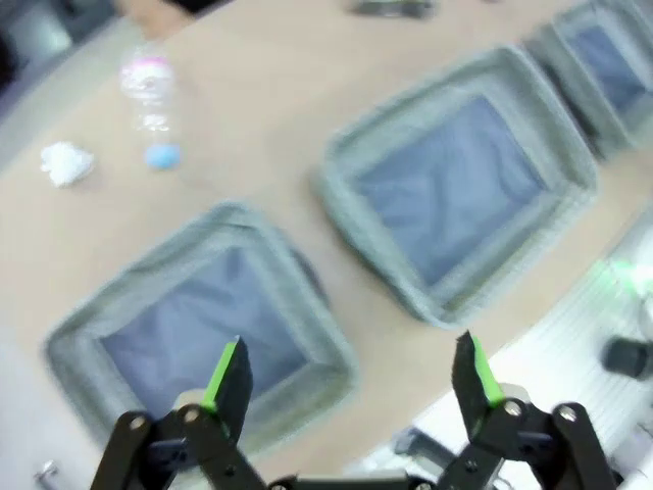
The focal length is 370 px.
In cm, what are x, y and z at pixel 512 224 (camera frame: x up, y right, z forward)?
(3.2, 22.8, 41.8)

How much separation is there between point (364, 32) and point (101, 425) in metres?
0.576

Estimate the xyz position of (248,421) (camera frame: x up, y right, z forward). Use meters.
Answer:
(-0.193, -0.089, 0.382)

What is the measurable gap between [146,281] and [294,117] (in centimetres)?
25.0

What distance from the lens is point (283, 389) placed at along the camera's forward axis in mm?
389

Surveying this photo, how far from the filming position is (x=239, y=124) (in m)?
0.413

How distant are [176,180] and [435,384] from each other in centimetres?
38.9

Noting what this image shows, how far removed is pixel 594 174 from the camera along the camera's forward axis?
35.7 centimetres

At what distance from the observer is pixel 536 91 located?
0.368 m

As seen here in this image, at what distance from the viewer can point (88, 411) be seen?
1.049 feet

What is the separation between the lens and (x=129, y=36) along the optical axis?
132.2cm

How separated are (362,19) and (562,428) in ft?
1.635

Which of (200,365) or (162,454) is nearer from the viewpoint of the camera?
(162,454)

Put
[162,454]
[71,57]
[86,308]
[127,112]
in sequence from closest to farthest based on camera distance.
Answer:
[162,454] < [86,308] < [127,112] < [71,57]

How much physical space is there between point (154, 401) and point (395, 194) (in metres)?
0.371

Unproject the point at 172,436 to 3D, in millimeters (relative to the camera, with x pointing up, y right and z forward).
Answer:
(-53, -44, 90)

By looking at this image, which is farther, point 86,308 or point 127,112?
point 127,112

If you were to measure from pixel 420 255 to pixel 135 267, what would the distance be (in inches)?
11.94

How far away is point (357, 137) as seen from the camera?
371mm

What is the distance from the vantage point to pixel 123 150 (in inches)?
15.90

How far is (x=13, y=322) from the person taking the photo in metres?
0.378

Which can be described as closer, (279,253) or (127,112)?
(279,253)

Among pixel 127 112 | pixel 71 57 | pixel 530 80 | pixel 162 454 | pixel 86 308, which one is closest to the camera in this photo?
pixel 162 454
